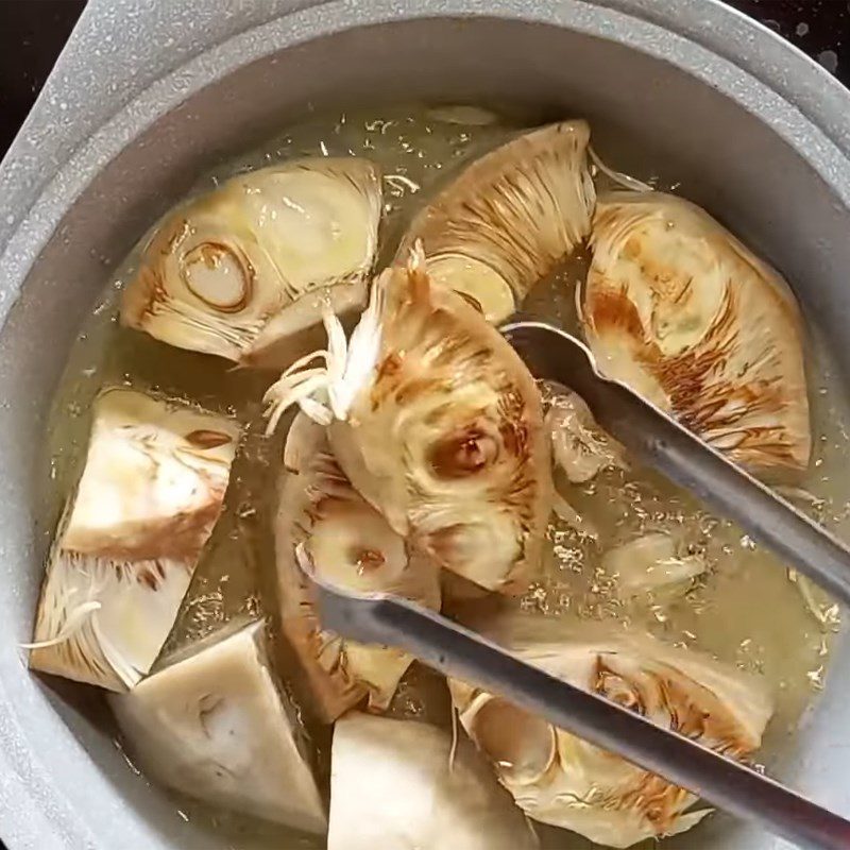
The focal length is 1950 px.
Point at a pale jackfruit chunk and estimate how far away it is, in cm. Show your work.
Location: (130, 538)
Endpoints: (79, 680), (181, 404)
Apparent size = √((181 - 79)² + (680 - 404)²) = 294 px
Real size ≈ 7.0 cm
Depth = focal length × real size / apparent size = 1950 × 7.0 / 294 = 46.4 cm
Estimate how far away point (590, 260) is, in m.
0.491
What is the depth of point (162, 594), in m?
0.465
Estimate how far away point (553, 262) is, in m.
0.490
